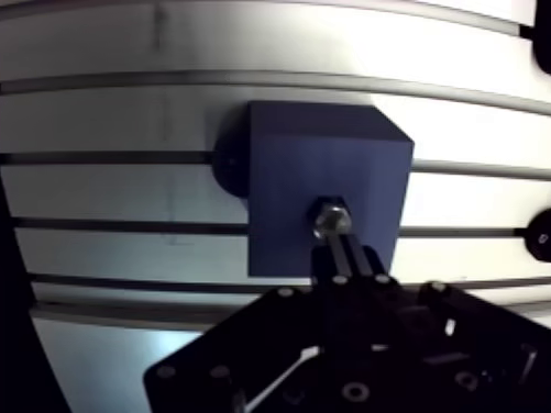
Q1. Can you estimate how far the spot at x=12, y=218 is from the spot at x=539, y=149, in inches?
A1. 15.3

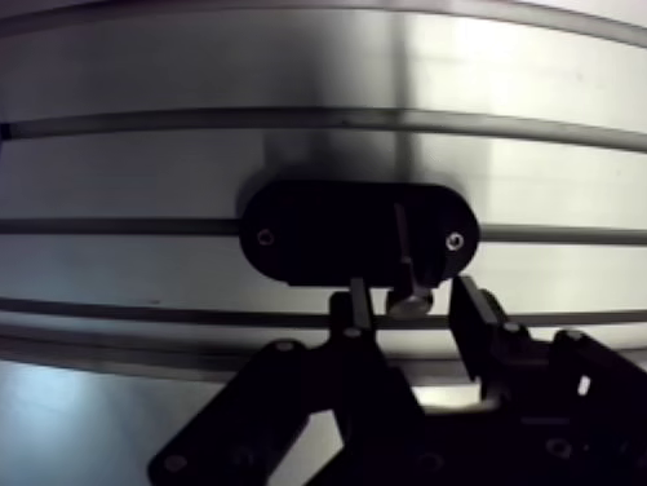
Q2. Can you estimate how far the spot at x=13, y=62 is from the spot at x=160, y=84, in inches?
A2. 3.0

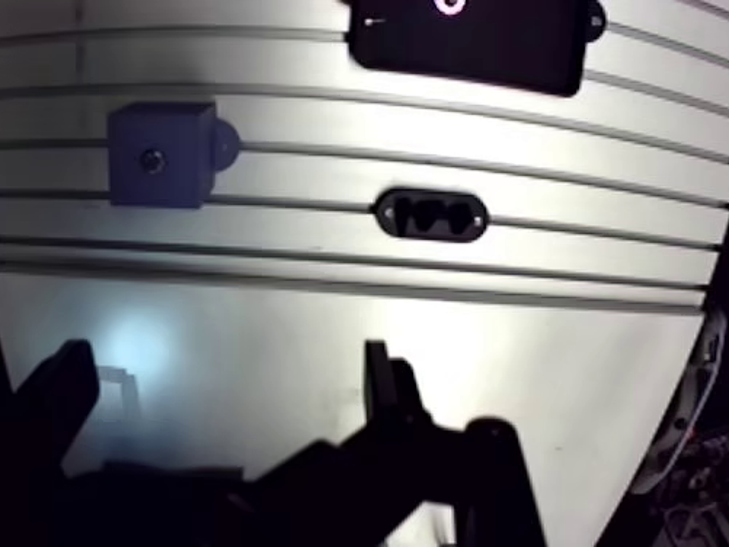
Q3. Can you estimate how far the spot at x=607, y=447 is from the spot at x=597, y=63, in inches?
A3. 17.9

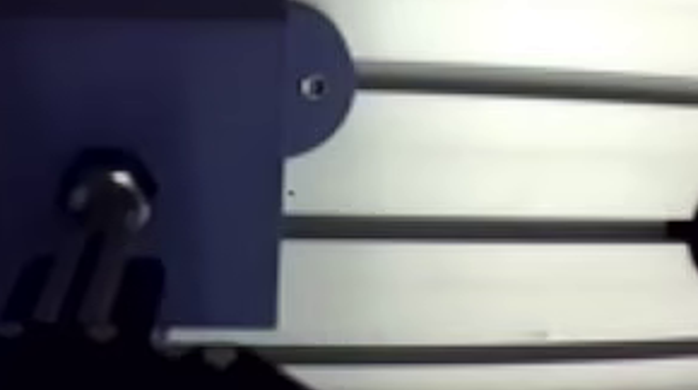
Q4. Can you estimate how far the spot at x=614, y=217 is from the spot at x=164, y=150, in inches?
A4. 6.5

